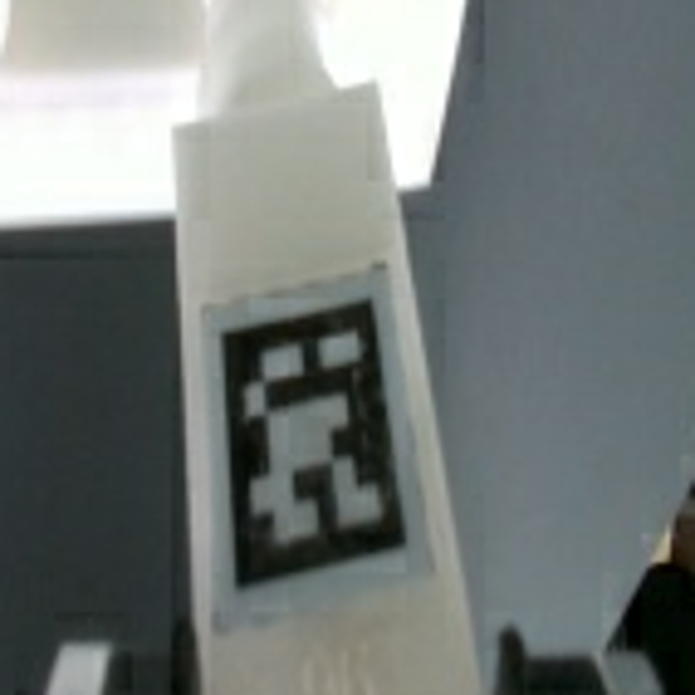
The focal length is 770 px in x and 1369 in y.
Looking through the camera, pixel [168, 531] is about 29.0 cm away.
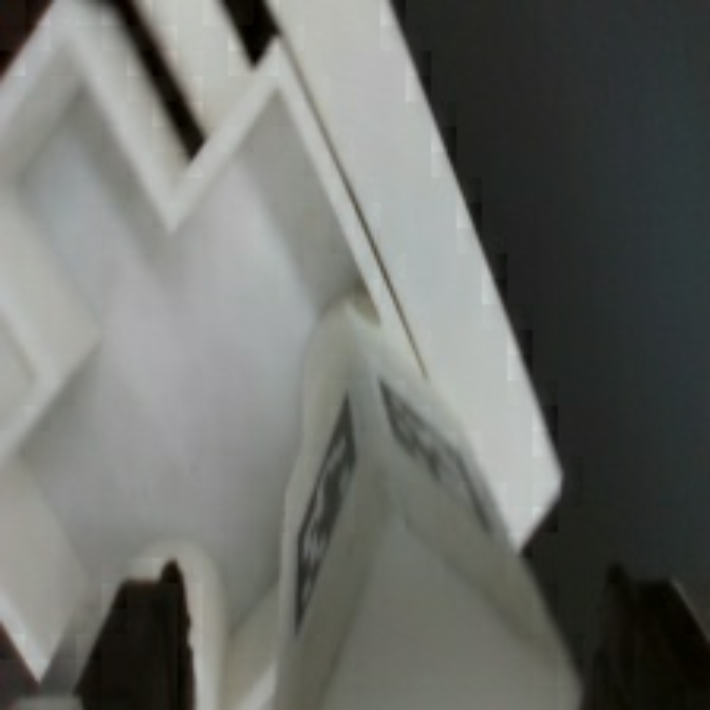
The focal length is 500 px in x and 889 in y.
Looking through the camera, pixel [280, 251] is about 14.3 cm away.
